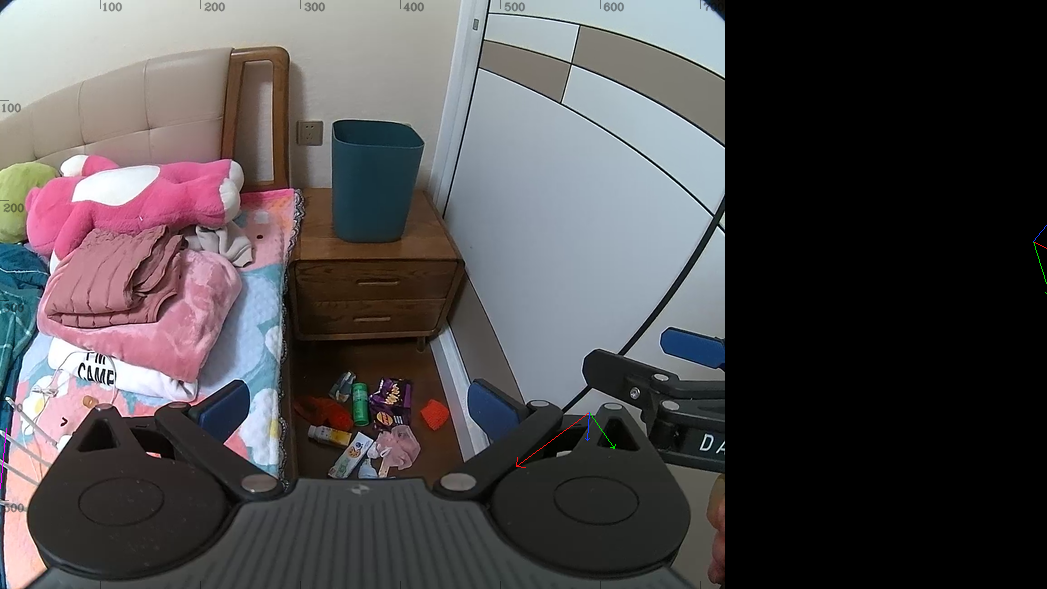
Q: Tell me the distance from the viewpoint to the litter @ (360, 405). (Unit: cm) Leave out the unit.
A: 104.8
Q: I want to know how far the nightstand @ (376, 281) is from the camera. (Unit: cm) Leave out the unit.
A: 97.0
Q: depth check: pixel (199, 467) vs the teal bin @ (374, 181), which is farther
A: teal bin @ (374, 181)
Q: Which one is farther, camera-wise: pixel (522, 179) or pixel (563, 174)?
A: pixel (522, 179)
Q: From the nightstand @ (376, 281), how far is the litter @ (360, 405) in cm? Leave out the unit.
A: 39.5
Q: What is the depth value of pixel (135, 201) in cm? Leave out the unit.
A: 64.9
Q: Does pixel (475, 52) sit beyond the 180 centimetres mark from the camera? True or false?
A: false
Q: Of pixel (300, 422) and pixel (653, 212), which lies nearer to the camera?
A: pixel (653, 212)
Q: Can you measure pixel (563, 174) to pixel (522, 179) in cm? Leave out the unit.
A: 15.7
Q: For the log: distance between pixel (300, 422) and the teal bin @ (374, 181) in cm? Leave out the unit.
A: 73.8
